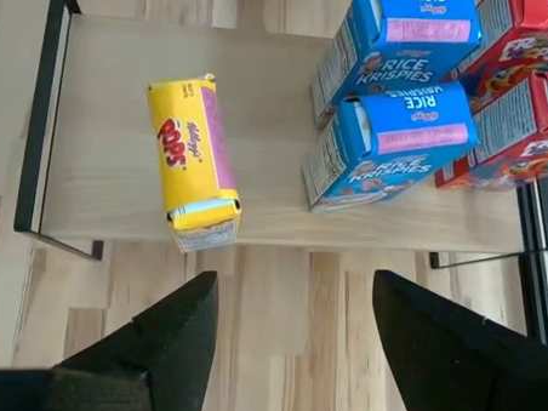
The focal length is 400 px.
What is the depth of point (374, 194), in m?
0.30
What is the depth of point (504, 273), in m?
0.49
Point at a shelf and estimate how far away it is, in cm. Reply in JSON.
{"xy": [110, 121], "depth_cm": 32.3}
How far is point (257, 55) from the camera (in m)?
0.35
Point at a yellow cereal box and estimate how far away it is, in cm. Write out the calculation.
Position in the image: (193, 158)
Edge pixels: (161, 168), (225, 157)
Size in the image = sqrt((225 - 161)^2 + (168 - 157)^2) = 65 px
Actual size: about 3.2 cm
Depth = focal length * actual size / size in the image = 400 * 3.2 / 65 = 19.7 cm
